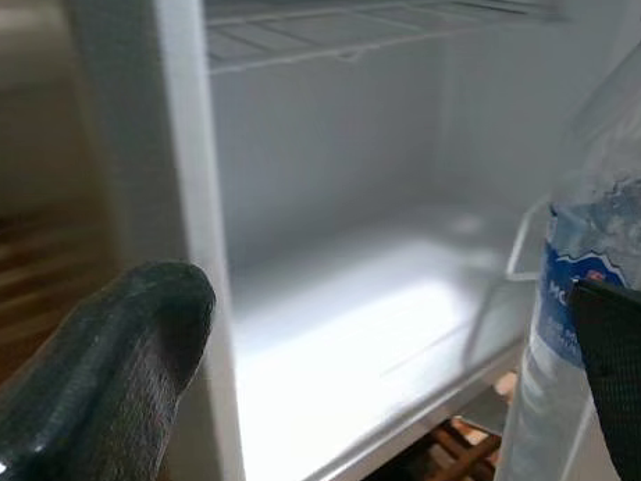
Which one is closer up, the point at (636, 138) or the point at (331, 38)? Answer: The point at (636, 138)
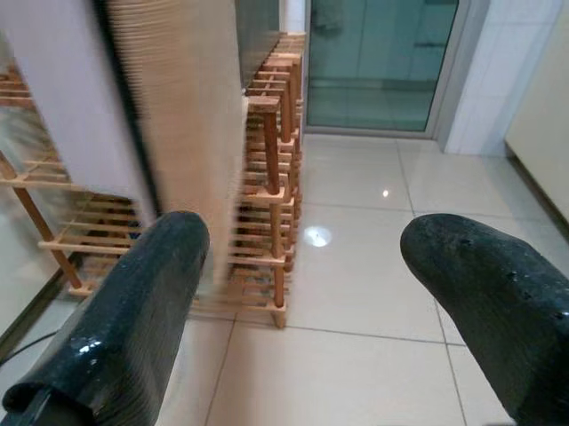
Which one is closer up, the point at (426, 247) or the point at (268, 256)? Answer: The point at (426, 247)
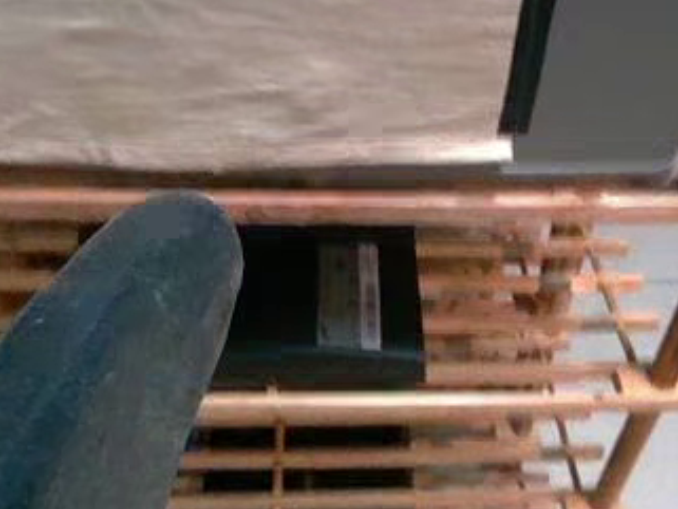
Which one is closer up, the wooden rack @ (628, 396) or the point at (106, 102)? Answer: The point at (106, 102)
